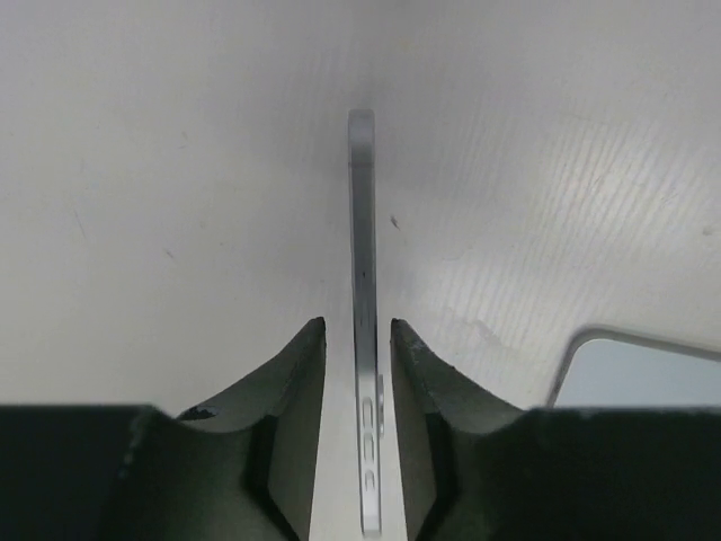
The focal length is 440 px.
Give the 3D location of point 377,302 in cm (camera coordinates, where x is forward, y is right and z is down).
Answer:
(23.3, 0.8, 1.3)

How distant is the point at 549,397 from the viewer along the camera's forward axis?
233 millimetres

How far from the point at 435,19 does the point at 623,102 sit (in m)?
0.082

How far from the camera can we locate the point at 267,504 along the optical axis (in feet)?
0.210

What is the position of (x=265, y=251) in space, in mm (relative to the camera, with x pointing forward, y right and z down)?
(237, -52, -14)

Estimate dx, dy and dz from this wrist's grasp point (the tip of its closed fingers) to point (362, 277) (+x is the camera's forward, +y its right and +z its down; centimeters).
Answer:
(7.9, 0.1, -1.7)

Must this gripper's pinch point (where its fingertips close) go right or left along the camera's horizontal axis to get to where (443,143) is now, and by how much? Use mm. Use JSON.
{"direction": "right", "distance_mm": 37}

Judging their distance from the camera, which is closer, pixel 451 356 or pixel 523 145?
pixel 523 145

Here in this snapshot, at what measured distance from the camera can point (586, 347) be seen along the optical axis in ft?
0.694

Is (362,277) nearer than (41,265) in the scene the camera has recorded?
Yes

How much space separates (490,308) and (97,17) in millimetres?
237

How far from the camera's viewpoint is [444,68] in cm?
18.4

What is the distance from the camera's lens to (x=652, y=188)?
0.600ft

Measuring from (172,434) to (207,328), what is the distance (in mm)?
241

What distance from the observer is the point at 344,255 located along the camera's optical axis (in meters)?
0.227

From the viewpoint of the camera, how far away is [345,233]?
22.2 centimetres

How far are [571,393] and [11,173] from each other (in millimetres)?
336

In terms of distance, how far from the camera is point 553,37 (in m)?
0.171

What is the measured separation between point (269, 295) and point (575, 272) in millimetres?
157

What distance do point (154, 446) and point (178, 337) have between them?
260 millimetres

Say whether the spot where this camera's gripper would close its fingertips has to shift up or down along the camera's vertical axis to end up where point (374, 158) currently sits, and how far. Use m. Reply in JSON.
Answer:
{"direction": "up", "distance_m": 0.072}

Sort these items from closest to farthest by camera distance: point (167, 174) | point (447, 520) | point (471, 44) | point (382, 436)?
point (447, 520) < point (471, 44) < point (167, 174) < point (382, 436)

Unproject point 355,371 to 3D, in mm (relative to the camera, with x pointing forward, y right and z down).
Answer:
(252, -4, 53)

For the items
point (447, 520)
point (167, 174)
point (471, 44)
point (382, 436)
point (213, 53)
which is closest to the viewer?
point (447, 520)

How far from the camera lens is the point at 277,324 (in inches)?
9.95

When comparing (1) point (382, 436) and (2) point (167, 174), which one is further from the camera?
(1) point (382, 436)

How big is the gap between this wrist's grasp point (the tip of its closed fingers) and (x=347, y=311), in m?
0.090
